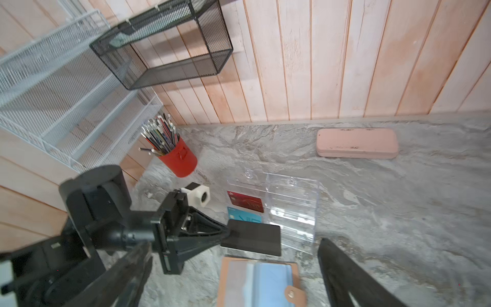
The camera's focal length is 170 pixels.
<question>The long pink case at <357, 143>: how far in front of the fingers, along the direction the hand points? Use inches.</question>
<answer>12.7 inches from the fingertips.</answer>
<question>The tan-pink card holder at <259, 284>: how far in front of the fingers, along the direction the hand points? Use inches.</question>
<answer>5.2 inches from the fingertips.</answer>
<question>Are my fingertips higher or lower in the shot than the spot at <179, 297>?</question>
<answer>The fingertips are higher in the shot.</answer>
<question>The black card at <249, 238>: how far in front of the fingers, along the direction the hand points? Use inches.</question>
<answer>4.3 inches from the fingertips.</answer>
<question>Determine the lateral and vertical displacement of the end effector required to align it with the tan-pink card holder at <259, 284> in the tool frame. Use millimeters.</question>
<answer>It's 45 millimeters to the right and 284 millimeters down in the gripper's frame.</answer>
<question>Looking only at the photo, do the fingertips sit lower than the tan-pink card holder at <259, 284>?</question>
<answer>No.</answer>
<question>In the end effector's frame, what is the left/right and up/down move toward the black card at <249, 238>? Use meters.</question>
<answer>The sideways and vertical offset from the gripper's axis to the black card at <249, 238> is 0.019 meters to the right and 0.129 meters down.</answer>
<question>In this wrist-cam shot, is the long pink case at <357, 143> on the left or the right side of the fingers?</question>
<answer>I'm going with right.</answer>
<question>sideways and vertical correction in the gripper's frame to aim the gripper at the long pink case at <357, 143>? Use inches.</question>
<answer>The in-plane displacement from the gripper axis to the long pink case at <357, 143> amounts to 11.6 inches to the right and 3.2 inches down.</answer>
